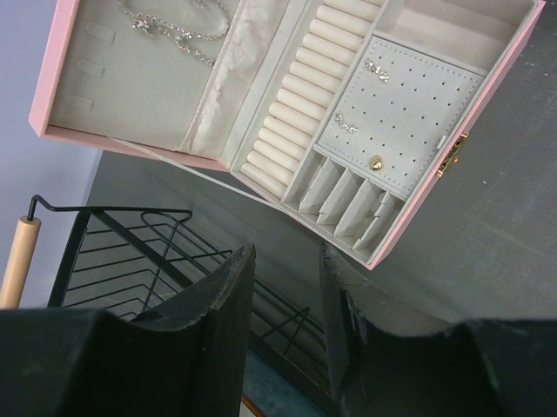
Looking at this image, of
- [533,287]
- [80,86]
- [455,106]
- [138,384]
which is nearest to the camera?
[138,384]

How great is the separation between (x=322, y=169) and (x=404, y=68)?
10.6cm

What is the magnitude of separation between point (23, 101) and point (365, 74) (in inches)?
18.32

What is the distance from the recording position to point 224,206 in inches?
17.89

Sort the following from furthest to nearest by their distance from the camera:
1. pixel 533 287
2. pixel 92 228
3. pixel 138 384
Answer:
1. pixel 92 228
2. pixel 533 287
3. pixel 138 384

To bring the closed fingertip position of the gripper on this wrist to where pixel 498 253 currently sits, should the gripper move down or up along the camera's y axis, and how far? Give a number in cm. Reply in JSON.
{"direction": "down", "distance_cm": 2.2}

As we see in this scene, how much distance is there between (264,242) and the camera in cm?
42.9

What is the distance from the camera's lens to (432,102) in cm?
26.3

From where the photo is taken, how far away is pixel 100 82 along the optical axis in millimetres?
241

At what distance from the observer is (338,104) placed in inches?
11.83

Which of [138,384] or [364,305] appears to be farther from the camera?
[364,305]

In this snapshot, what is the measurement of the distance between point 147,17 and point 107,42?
3.3 centimetres

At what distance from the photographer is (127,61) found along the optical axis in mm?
246

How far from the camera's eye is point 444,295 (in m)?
0.335

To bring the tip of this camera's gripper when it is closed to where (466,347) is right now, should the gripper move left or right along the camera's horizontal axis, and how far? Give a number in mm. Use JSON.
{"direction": "right", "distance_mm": 16}

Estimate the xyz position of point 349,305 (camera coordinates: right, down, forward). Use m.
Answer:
(0.016, 0.023, 0.081)

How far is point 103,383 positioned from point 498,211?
1.156 ft

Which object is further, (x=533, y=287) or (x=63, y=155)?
(x=63, y=155)

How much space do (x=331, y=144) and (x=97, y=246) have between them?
0.470 meters

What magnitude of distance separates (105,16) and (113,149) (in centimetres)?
9.0

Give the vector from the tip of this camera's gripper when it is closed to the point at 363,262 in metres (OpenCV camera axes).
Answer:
(0.067, 0.026, 0.137)

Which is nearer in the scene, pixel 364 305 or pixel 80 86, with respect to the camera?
pixel 364 305

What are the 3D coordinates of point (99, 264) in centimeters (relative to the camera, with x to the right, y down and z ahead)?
(-30.8, 9.4, 56.8)

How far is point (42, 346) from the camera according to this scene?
0.032 m

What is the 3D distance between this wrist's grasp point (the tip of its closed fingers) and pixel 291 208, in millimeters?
173

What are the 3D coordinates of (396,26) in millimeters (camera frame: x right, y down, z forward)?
(102, -165, 303)

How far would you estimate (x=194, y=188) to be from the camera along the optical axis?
1.566 ft
